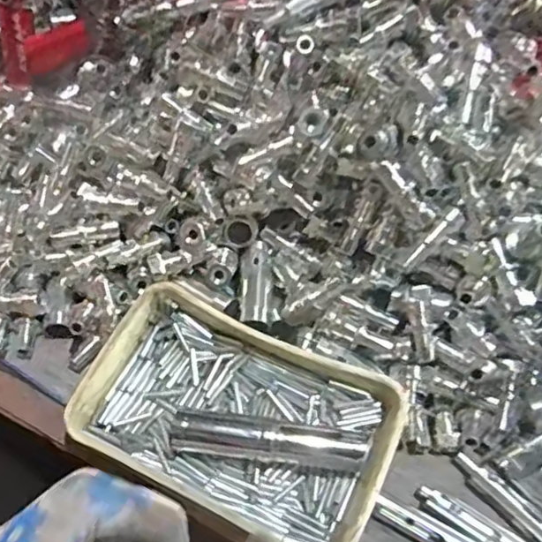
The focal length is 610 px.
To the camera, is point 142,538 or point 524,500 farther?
point 524,500

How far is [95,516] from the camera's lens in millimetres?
248

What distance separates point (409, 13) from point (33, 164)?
1.025 feet

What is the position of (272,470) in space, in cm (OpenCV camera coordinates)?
(0.1, 13.6, 40.6)

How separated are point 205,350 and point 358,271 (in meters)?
0.130

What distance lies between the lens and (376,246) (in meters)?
0.460

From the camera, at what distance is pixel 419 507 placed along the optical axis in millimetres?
412

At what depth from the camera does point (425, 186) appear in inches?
17.22

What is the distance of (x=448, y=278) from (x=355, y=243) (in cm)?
7.0

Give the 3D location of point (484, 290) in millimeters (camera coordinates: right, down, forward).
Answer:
(146, 16, 450)

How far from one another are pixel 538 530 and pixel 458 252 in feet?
0.631

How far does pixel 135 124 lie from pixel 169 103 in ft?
0.184

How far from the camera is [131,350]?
17.03 inches

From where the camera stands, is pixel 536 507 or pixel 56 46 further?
pixel 56 46

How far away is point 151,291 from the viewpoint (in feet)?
1.452

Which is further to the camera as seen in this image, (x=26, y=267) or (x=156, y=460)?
(x=26, y=267)

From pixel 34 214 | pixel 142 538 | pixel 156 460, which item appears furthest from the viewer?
pixel 34 214

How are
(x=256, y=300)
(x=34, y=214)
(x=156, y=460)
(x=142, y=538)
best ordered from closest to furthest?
(x=142, y=538)
(x=156, y=460)
(x=256, y=300)
(x=34, y=214)

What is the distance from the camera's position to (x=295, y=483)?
40.4cm

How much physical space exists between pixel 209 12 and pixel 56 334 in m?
0.290

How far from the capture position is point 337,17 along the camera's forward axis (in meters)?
0.467

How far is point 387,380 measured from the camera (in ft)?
1.378

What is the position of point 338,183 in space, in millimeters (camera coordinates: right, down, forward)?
(49, -64, 482)
